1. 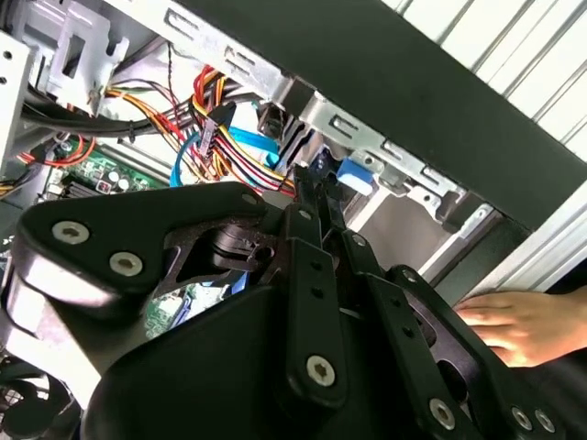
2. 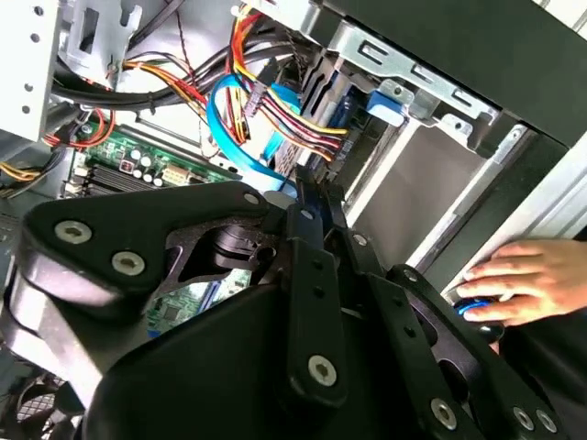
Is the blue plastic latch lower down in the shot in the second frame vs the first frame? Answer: no
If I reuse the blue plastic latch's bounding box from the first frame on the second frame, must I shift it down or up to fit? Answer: up
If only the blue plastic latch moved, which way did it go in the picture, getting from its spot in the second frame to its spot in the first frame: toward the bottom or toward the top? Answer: toward the bottom
